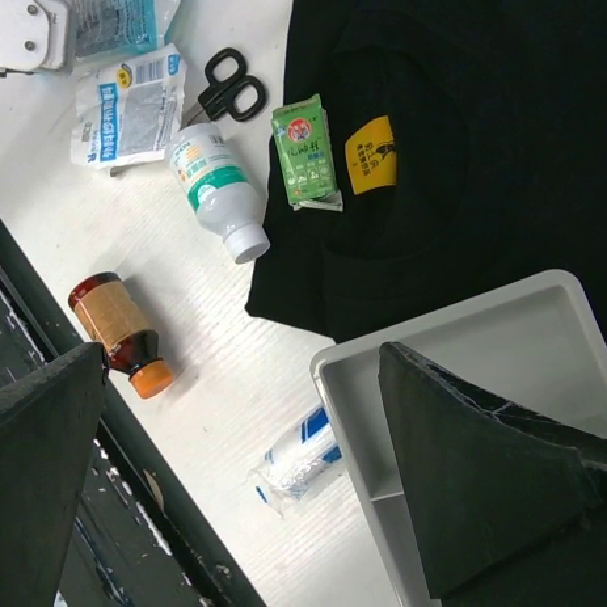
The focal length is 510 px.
I need the distance from the fingertips to the black cloth @ (519,89). Use cm. Number only.
Answer: 25.2
How far would the fingers have to move in a straight line to touch the grey divided tray @ (526,341) in cm? Number only.
Answer: 21.0
gripper pushed 50 centimeters where it points... still short of the white packet @ (130,101)?
Answer: No
